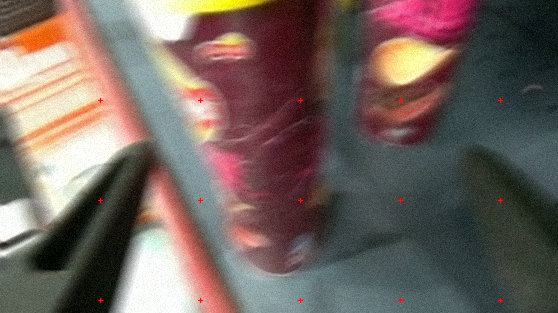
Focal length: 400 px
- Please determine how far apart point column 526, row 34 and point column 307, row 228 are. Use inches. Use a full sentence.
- The actual distance between point column 526, row 34 and point column 307, row 228 is close to 10 inches.
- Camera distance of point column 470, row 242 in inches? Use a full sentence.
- The estimated depth of point column 470, row 242 from the camera is 11 inches.
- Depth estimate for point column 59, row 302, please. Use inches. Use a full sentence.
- Point column 59, row 302 has a depth from the camera of 3 inches.
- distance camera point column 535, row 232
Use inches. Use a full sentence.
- Looking through the camera, point column 535, row 232 is about 3 inches away.
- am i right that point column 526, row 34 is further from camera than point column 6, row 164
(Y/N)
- N
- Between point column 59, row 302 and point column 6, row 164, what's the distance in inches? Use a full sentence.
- The straight-line distance between point column 59, row 302 and point column 6, row 164 is 22 inches.
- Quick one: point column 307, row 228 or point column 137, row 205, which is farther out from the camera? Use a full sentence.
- Comparing how far point column 137, row 205 and point column 307, row 228 are from the camera, the farther is point column 307, row 228.
